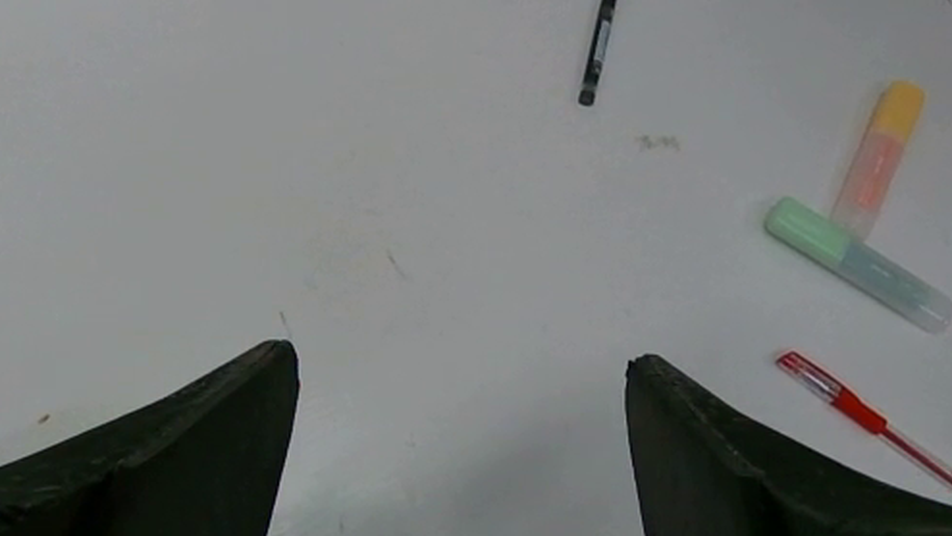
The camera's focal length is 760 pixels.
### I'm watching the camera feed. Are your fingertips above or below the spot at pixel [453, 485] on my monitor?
Above.

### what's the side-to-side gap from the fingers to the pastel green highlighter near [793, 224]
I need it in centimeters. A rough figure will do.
Right 18 centimetres.

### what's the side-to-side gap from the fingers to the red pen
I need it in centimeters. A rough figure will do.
Right 17 centimetres.

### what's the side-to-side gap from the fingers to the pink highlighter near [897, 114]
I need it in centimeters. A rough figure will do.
Right 26 centimetres.

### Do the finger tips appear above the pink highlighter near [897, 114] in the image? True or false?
False.

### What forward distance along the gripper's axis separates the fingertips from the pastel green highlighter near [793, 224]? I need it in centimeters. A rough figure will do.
Approximately 22 centimetres.

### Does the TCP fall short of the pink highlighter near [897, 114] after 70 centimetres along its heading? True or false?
False.

